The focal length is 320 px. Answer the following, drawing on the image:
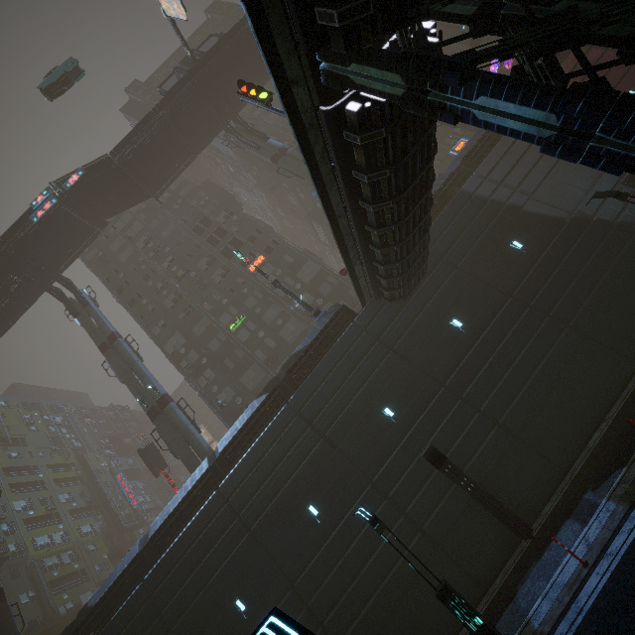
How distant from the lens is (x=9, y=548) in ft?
123

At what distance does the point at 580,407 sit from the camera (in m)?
14.4

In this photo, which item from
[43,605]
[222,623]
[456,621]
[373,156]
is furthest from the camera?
[43,605]

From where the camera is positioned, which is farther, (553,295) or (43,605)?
(43,605)

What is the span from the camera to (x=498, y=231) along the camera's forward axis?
18109 mm

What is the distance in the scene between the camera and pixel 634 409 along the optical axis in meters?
12.3

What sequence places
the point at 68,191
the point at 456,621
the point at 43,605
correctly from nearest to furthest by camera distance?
the point at 456,621, the point at 68,191, the point at 43,605

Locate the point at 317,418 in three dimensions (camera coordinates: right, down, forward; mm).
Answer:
(27, 5467, 17234)

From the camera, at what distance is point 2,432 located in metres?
49.8

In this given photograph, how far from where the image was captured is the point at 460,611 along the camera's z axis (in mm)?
9609

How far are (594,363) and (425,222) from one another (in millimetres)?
10481

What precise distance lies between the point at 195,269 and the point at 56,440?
46.1 meters

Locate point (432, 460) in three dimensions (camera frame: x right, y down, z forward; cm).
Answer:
(430, 538, 1191)

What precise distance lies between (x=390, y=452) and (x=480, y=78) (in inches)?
601

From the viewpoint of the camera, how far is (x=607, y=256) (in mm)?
16078

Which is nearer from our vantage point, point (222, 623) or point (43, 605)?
point (222, 623)

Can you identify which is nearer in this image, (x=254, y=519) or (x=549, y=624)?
(x=549, y=624)

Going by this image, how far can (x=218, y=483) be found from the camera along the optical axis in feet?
59.0

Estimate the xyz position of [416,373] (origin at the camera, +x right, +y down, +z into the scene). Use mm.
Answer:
(5237, 2974, 16844)

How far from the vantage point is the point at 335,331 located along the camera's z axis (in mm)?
19234

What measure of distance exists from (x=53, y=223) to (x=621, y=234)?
4302 centimetres

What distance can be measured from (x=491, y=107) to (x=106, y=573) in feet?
202

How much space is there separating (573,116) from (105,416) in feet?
289
